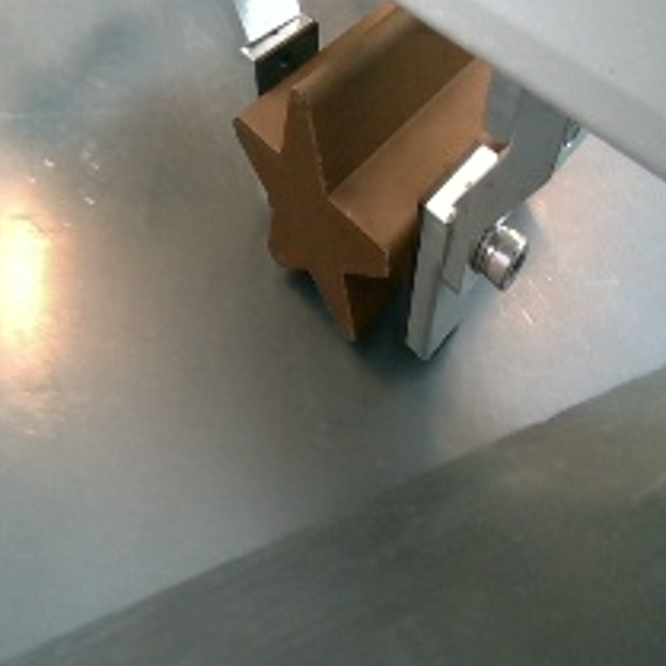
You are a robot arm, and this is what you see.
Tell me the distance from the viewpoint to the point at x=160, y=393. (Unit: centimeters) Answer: 13.6
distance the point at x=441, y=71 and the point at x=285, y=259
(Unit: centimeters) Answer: 6.0
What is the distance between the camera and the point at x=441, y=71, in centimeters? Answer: 14.2
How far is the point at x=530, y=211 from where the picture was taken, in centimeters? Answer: 16.4
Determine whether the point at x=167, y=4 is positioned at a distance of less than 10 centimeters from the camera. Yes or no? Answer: no
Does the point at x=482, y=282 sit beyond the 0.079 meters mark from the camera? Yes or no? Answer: yes
